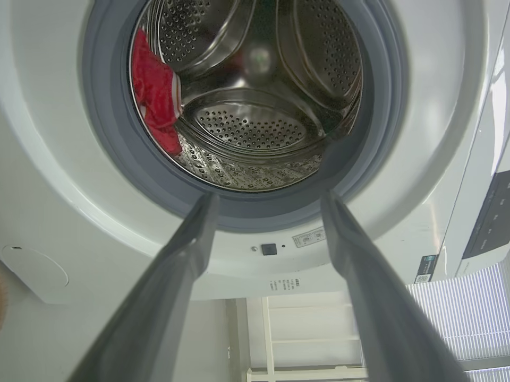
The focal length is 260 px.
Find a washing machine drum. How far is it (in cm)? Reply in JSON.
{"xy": [286, 134], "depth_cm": 71.0}
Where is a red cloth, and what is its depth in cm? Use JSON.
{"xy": [155, 78], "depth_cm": 43.2}
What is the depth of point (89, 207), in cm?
35.2
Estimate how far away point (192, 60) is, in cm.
60.8
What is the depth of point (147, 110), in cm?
43.8
